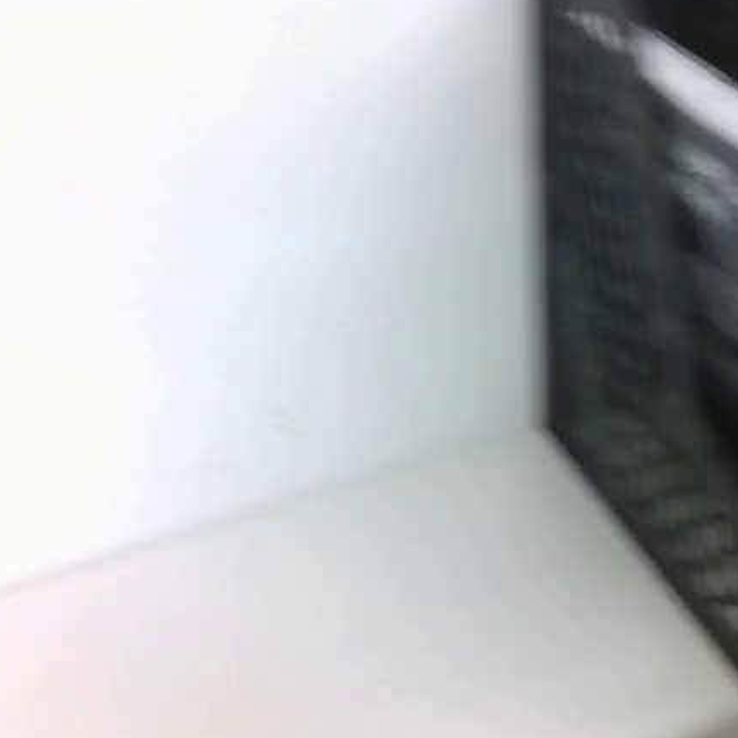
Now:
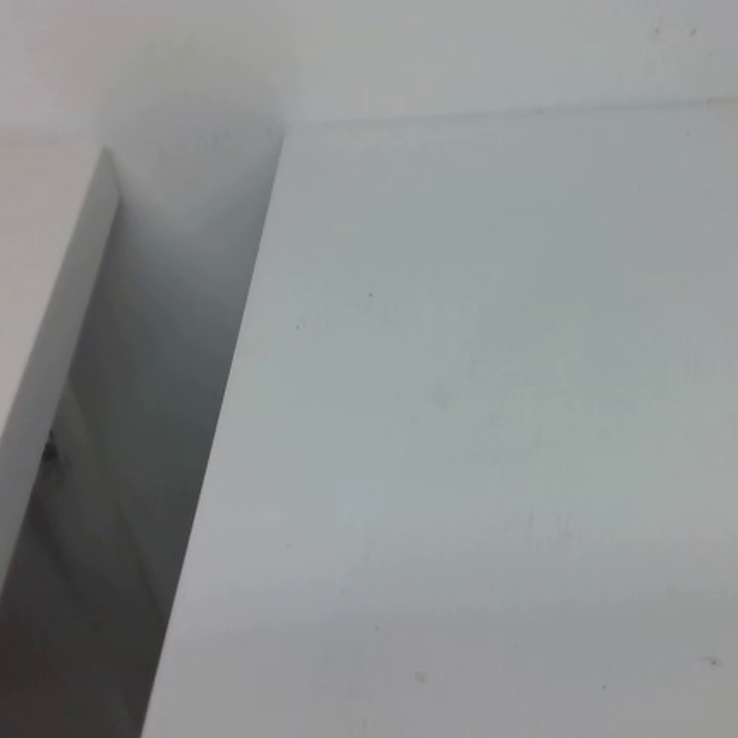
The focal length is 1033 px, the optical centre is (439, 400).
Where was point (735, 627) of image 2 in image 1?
out of view
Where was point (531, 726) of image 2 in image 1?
out of view
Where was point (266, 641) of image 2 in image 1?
out of view
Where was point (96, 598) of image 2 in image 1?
out of view
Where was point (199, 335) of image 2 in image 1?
out of view
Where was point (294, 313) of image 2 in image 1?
out of view
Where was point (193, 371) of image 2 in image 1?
out of view
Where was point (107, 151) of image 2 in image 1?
out of view
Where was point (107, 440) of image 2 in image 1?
out of view
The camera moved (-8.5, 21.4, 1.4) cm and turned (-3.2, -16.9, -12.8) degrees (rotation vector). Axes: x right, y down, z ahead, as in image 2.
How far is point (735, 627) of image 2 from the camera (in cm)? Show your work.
Match in image 1: out of view, so can't triangulate
Depth ~ 33.0 cm
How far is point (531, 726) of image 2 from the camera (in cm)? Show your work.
Match in image 1: out of view, so can't triangulate
Depth ~ 30.6 cm
